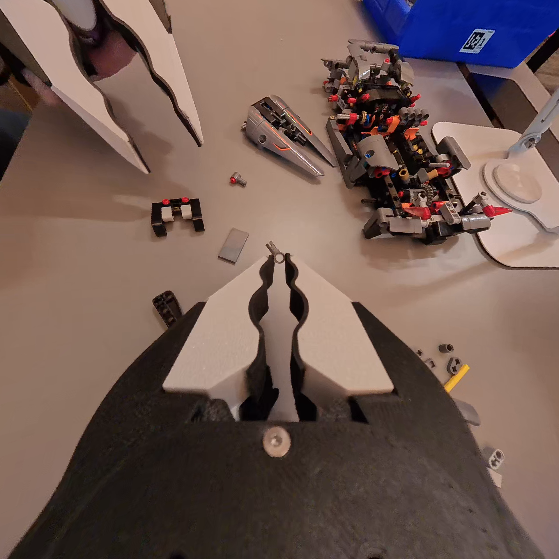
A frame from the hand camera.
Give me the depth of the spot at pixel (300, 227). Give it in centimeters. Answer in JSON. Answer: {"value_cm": 22.9}
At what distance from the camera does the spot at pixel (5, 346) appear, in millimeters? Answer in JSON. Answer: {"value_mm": 154}
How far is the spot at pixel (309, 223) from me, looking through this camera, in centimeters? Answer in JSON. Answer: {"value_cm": 23.2}
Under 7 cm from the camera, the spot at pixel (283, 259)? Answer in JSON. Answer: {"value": false}
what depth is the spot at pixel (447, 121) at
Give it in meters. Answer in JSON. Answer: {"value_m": 0.332}
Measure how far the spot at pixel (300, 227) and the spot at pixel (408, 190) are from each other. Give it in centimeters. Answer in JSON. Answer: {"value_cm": 11.7}
